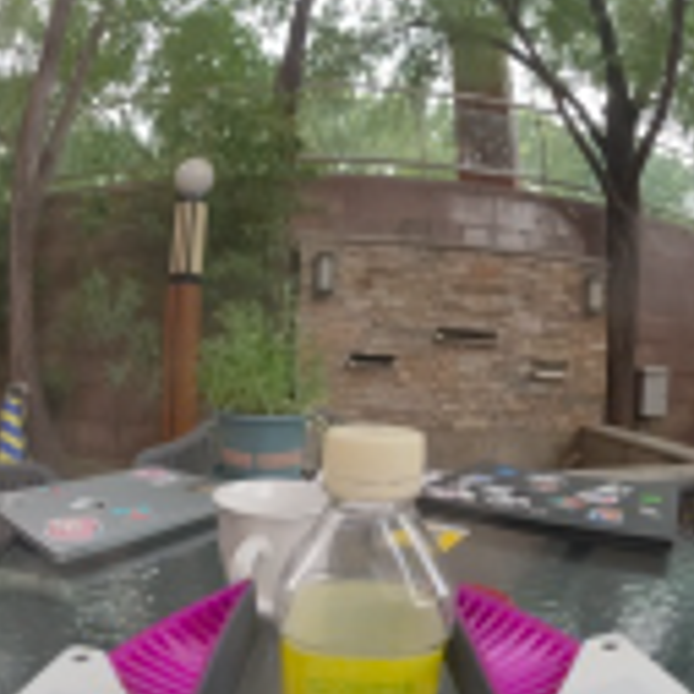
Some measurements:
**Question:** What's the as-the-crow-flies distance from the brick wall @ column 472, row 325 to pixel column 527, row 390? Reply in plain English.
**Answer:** A straight line from the brick wall @ column 472, row 325 to pixel column 527, row 390 would be 635 millimetres long.

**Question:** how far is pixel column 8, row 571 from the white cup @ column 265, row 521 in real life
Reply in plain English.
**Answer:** The real-world distance between the white cup @ column 265, row 521 and pixel column 8, row 571 is approximately 251 millimetres.

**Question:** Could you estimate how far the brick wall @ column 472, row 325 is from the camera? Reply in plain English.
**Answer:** The photo places the brick wall @ column 472, row 325 at a depth of 3287 millimetres.

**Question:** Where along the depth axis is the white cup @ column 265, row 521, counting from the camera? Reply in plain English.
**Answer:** The camera is separated from the white cup @ column 265, row 521 by 292 millimetres.

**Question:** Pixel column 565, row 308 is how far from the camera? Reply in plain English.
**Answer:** The distance from the camera to pixel column 565, row 308 is 3340 millimetres.

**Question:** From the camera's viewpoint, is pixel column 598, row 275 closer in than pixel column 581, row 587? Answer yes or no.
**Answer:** No

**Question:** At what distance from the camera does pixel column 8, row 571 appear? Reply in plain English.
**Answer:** The depth of pixel column 8, row 571 is 298 millimetres.

